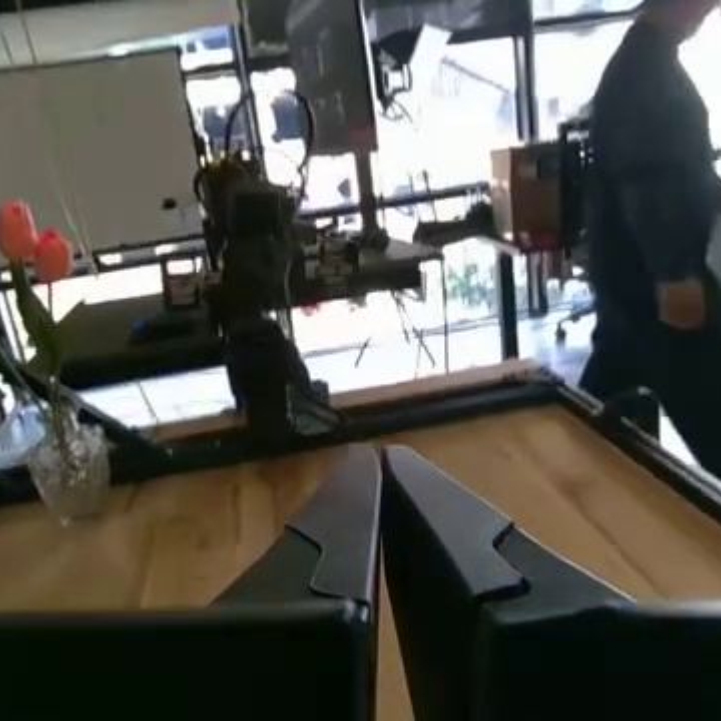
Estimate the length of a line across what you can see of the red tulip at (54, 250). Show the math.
Actual span ≈ 4.2 cm
Edge pixels: (54, 231), (54, 281)
Apparent span = 281 − 231 = 50 px
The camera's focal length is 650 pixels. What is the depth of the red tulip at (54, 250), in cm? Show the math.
Distance = focal length × actual span ÷ apparent span = 650 × 4.2 ÷ 50 = 54.6 cm
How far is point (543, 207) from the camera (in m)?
2.38
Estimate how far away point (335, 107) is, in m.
1.26
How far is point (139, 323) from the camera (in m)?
1.21
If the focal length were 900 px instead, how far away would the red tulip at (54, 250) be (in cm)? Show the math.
Distance = focal length × actual span ÷ apparent span = 900 × 4.2 ÷ 50 = 75.6 cm
